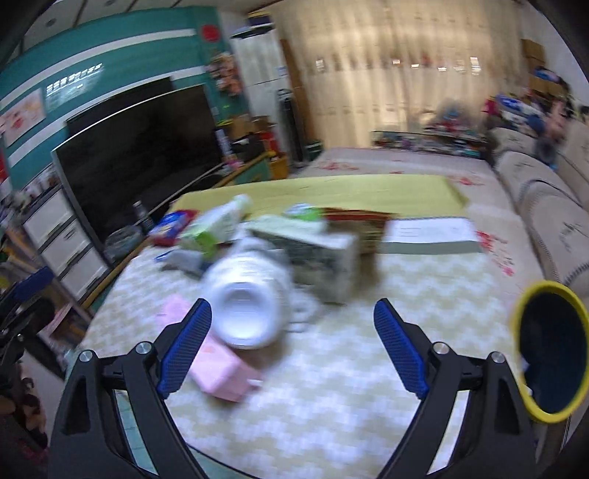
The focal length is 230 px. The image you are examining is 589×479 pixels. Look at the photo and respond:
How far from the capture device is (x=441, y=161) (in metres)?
1.67

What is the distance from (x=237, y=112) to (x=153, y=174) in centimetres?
137.2

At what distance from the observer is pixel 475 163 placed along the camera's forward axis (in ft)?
5.04

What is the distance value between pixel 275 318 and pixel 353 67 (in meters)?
2.88

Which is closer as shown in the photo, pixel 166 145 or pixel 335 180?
pixel 335 180

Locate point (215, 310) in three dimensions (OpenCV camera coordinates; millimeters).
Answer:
(-60, 54, 164)

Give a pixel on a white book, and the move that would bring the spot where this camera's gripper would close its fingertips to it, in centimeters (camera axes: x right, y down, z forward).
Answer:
(429, 235), offset (19.0, -4.5, 14.5)

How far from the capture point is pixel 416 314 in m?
0.20

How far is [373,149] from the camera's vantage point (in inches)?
87.06

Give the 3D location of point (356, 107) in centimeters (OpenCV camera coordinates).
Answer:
(78.4, -163.9, 232.1)

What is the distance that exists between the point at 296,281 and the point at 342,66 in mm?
2831

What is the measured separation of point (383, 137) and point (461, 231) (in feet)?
8.02

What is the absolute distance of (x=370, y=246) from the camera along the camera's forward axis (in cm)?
24.4

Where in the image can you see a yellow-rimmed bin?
(550, 353)

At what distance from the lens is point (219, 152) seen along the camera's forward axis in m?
1.99

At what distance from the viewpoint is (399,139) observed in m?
2.12

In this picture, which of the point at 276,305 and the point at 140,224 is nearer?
the point at 276,305

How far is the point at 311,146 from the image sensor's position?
2.52 meters

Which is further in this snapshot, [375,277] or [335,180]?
[335,180]
